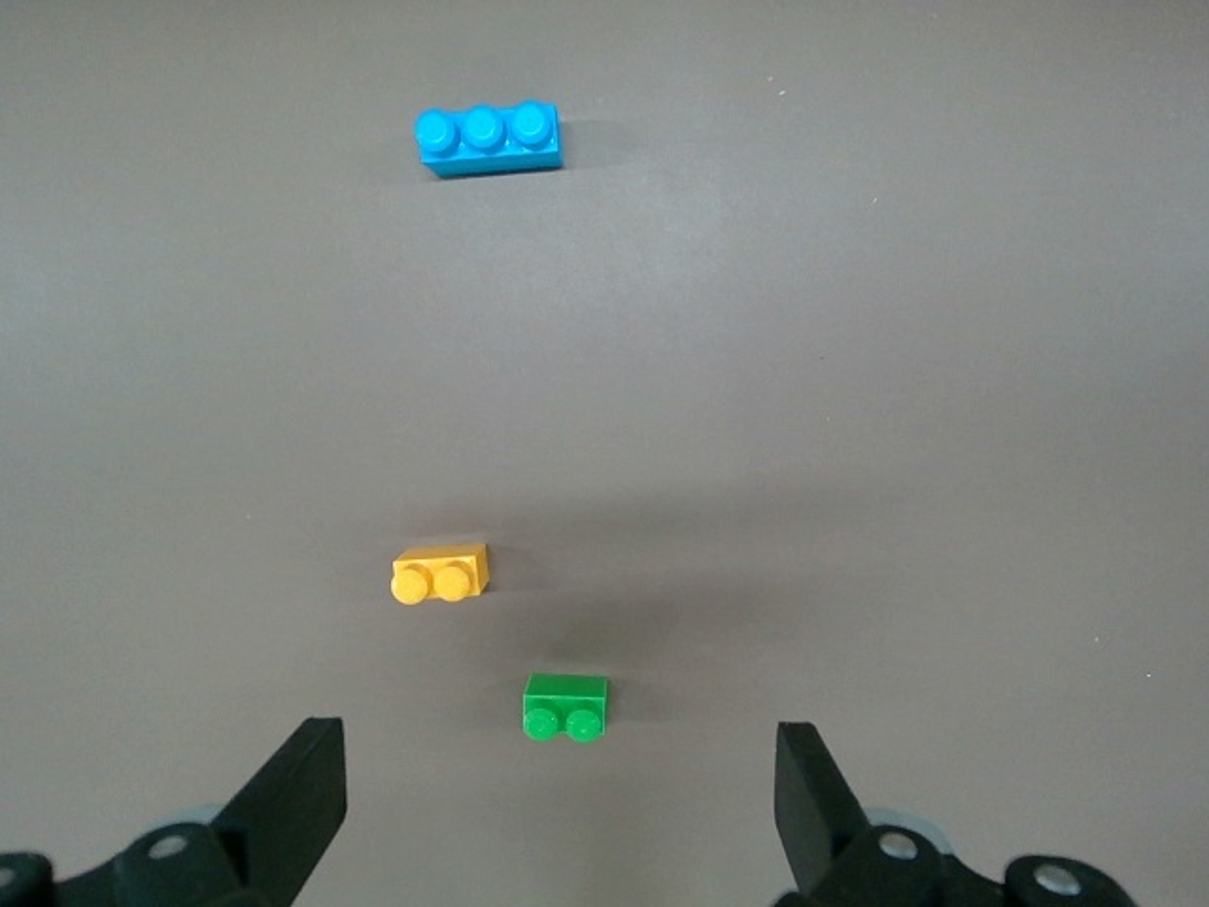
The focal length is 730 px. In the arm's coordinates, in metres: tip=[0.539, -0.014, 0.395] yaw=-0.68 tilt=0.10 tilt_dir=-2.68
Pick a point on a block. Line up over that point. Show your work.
Block: pixel (480, 140)
Spot straight below the gripper: (619, 448)
Gap right in the image ≈ -0.087 m
Gap up in the image ≈ 0.215 m
Image right, in the arm's axes = (cos(yaw), sin(yaw)) = (cos(-0.68), sin(-0.68)) = (0.778, -0.629)
Image up, in the arm's axes = (-sin(yaw), cos(yaw)) = (0.629, 0.778)
Move = gap right · image right + gap up · image up = -0.087 · (0.778, -0.629) + 0.215 · (0.629, 0.778) = (0.068, 0.222) m
New position = tip + move = (0.539, -0.014) + (0.068, 0.222) = (0.607, 0.208) m
Distance to move = √(0.068² + 0.222²) = 0.232 m
Lined up before moving (within 0.02 m)? 0.232 ≥ 0.02, so no
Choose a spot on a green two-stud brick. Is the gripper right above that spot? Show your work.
Green two-stud brick: pixel (563, 703)
Spot straight below the gripper: (619, 448)
Gap right in the image ≈ -0.043 m
Gap up in the image ≈ -0.187 m
Image right, in the arm's axes = (cos(yaw), sin(yaw)) = (cos(-0.68), sin(-0.68)) = (0.778, -0.629)
Image up, in the arm's axes = (-sin(yaw), cos(yaw)) = (0.629, 0.778)
Move = gap right · image right + gap up · image up = -0.043 · (0.778, -0.629) + (-0.187) · (0.629, 0.778) = (-0.151, -0.118) m
New position = tip + move = (0.539, -0.014) + (-0.151, -0.118) = (0.388, -0.132) m
Distance to move = √((-0.151)² + (-0.118)²) = 0.192 m
Lined up (within 0.02 m)? 0.192 ≥ 0.02, so no
